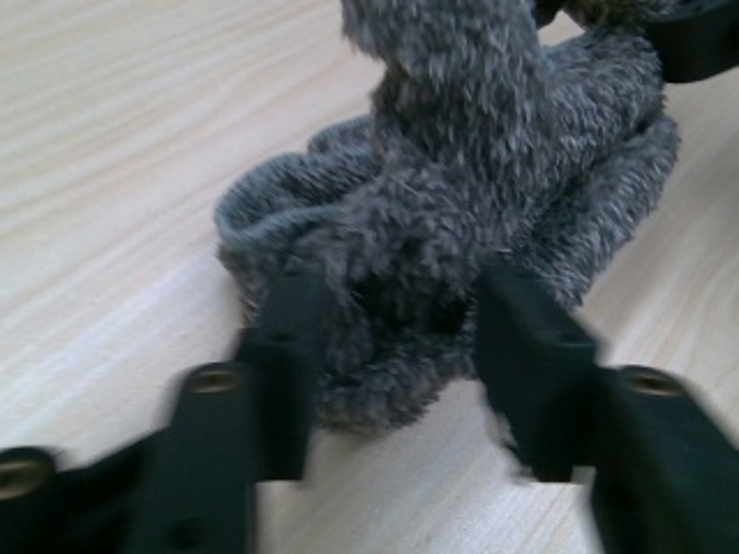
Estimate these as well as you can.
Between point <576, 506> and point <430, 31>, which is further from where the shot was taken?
Point <576, 506>.
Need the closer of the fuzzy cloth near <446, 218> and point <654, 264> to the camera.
The fuzzy cloth near <446, 218>.
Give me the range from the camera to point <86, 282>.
15.2 cm.
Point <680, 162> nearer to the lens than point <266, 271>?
No.
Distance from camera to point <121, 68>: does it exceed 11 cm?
Yes.
